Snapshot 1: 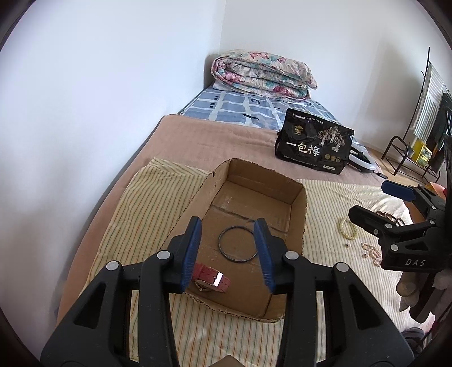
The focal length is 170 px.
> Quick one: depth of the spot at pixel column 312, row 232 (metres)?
0.311m
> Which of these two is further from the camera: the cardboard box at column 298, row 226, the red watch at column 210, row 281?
The cardboard box
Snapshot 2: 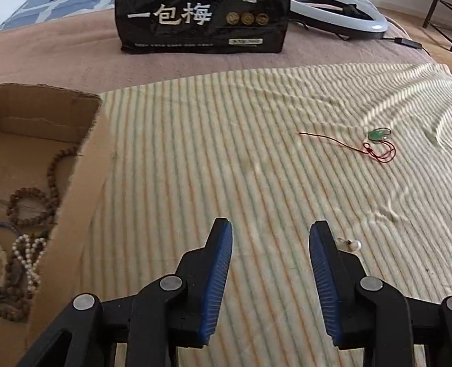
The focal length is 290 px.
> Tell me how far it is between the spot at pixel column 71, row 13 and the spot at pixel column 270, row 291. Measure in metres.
0.613m
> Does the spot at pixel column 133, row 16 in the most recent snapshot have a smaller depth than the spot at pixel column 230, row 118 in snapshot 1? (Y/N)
Y
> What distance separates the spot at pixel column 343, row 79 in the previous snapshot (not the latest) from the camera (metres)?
1.264m
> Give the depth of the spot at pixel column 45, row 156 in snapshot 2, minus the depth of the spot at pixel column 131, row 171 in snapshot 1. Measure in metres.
-0.127m
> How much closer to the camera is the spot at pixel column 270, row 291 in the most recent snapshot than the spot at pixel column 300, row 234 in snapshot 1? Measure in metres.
0.048m
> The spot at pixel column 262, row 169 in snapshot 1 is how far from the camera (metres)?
0.341m
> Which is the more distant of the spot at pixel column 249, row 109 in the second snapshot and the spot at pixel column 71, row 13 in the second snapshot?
The spot at pixel column 71, row 13 in the second snapshot
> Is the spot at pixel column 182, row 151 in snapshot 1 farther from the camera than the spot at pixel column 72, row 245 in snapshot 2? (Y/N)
Y
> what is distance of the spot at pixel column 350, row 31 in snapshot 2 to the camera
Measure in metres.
0.415m
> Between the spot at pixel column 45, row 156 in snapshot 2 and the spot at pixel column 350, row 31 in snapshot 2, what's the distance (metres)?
0.481m
